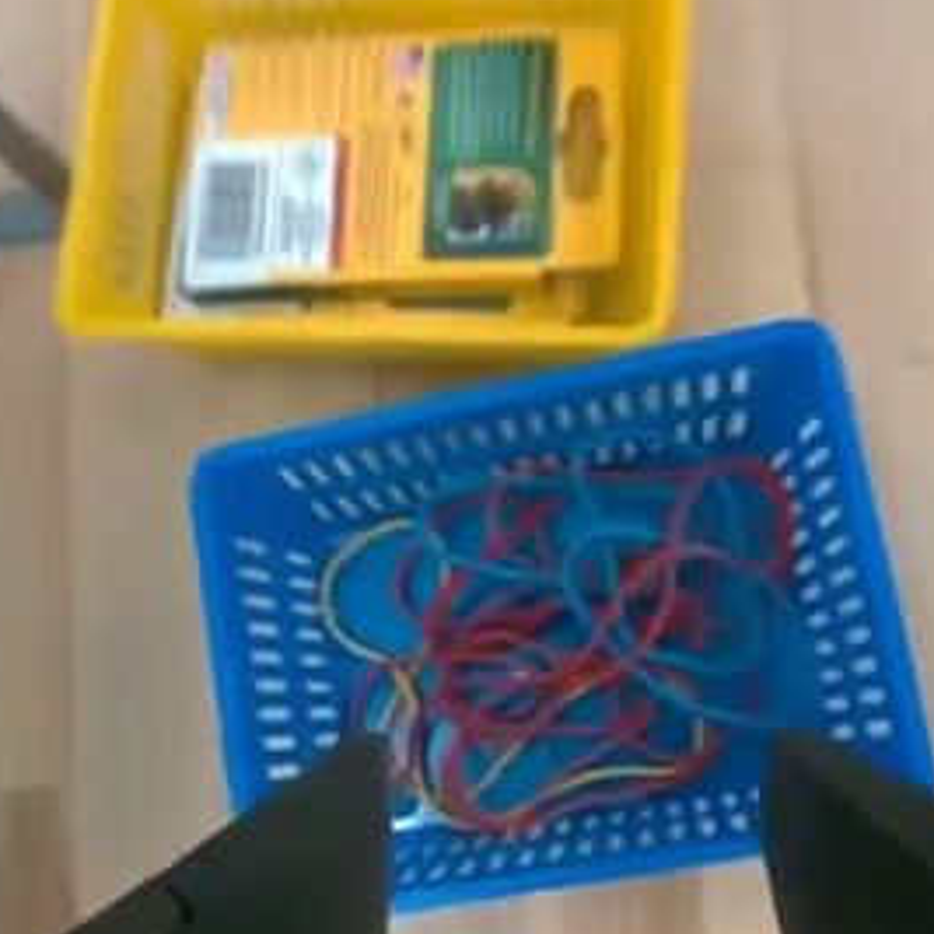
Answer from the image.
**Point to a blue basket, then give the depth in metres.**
264,701, 0.27 metres

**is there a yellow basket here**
yes

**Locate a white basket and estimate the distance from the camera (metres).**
I can't find the white basket in this picture.

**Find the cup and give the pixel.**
I'd need a view that shows the cup, and this one doesn't.

